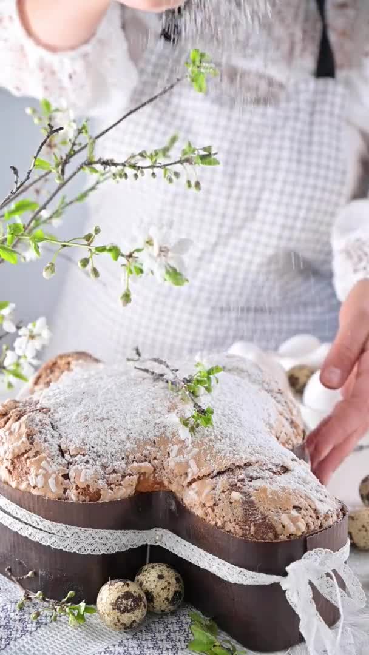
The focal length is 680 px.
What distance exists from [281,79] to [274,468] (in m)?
0.88

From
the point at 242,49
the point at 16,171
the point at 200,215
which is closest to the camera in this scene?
the point at 16,171

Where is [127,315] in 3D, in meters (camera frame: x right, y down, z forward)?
(-0.12, -0.02, 1.38)

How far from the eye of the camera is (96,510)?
22.3 inches

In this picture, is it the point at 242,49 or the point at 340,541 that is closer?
the point at 340,541

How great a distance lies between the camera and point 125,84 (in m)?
1.24

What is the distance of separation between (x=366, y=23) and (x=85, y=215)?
0.76 m

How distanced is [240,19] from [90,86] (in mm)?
585

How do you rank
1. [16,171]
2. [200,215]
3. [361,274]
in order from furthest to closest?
[200,215] → [361,274] → [16,171]

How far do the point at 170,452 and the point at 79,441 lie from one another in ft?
0.26

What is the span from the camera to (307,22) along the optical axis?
4.01ft

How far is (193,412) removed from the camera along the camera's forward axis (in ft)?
2.02

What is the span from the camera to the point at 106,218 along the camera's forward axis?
1.40m

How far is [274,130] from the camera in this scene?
50.7 inches

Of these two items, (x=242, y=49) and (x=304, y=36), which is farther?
(x=304, y=36)

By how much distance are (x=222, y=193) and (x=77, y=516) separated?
2.84ft

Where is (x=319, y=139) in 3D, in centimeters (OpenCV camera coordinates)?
(25, -35, 127)

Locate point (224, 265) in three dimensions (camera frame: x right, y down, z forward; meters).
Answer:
(0.08, -0.12, 1.33)

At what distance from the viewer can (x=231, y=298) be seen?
1349mm

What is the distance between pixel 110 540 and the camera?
58 cm

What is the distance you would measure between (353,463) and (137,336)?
628 millimetres

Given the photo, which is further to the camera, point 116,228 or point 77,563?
point 116,228

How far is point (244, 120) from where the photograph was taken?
1268 mm
